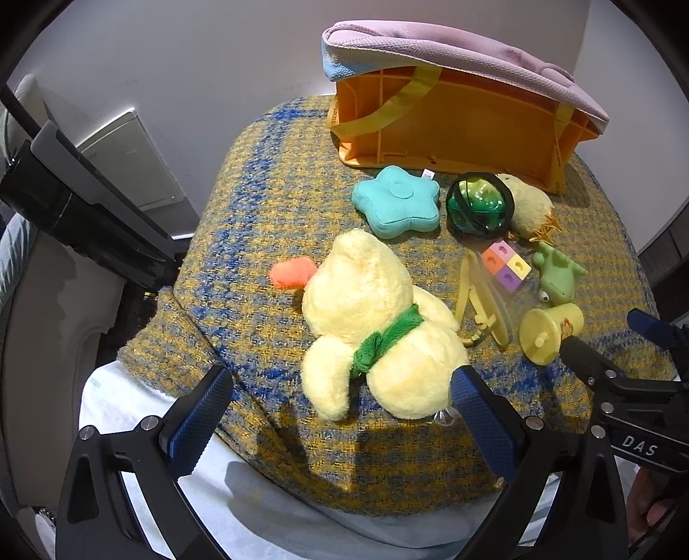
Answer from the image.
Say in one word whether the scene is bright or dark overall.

Bright

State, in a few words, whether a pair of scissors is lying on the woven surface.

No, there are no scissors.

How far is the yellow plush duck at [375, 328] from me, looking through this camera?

13.9 centimeters

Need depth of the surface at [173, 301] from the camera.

19.4 centimeters

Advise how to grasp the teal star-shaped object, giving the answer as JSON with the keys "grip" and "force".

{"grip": "close the jaws around opposite sides of its body", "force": "gentle"}

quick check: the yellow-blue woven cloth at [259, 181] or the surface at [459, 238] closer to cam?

the surface at [459, 238]

